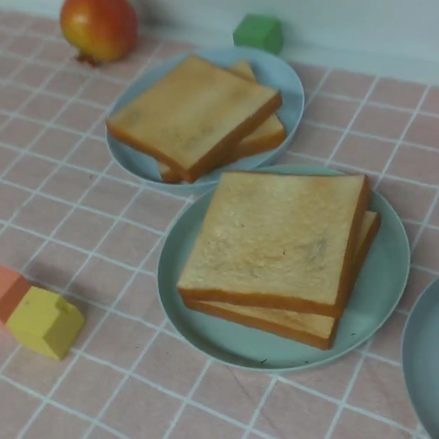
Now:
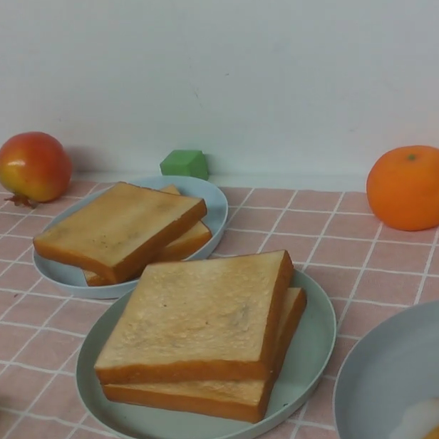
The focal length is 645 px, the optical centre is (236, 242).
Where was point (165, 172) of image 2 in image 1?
[238, 43]
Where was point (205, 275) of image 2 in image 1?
[282, 194]
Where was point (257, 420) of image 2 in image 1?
[326, 347]
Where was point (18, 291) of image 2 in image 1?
[93, 172]
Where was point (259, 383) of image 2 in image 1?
[331, 317]
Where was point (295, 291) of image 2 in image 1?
[371, 215]
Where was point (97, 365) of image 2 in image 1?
[179, 283]
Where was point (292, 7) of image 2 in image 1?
out of view
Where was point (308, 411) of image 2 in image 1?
[375, 343]
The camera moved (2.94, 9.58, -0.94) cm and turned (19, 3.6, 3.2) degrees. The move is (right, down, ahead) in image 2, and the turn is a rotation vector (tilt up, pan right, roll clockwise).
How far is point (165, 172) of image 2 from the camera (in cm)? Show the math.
Match in image 1: (238, 43)
Lens distortion: small
Corrected for the turn = (238, 43) rotated by (-19, -3.6, -3.2) degrees = (193, 264)
Shift in y = 264 - 172 = 92 px
Pixels from centre = 264 - 242 = 22 px
Depth = (focal length · move down - pixels from centre · move ahead) / shift = (645 · 9.58 - 22 · (-0.94)) / 92 = (6179.1 - (-20.68)) / 92 = 6199.78 / 92 = 67.4 cm
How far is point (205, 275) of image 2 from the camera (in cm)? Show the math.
Match in image 1: (282, 194)
Lens distortion: small
Corrected for the turn = (282, 194) rotated by (-19, -3.6, -3.2) degrees = (245, 410)
Shift in y = 410 - 275 = 135 px
Pixels from centre = 410 - 242 = 168 px
Depth = (focal length · move down - pixels from centre · move ahead) / shift = (645 · 9.58 - 168 · (-0.94)) / 135 = (6179.1 - (-157.92)) / 135 = 6337.02 / 135 = 46.9 cm
